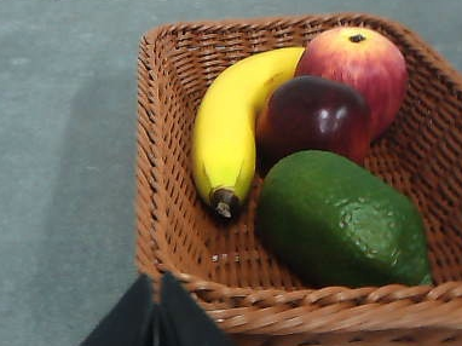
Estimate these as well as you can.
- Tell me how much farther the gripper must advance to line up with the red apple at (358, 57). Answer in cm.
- 22.7 cm
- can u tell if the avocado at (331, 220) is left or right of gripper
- right
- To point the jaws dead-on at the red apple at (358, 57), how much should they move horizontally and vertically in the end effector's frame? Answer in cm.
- 12.0 cm to the right and 1.1 cm up
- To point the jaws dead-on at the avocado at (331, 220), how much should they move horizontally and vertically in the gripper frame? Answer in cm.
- 7.4 cm to the right and 3.7 cm down
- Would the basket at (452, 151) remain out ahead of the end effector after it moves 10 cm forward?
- yes
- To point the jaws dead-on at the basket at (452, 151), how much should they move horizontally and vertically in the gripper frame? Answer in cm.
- 16.4 cm to the right and 3.3 cm down
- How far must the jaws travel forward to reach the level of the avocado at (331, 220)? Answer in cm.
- 10.7 cm
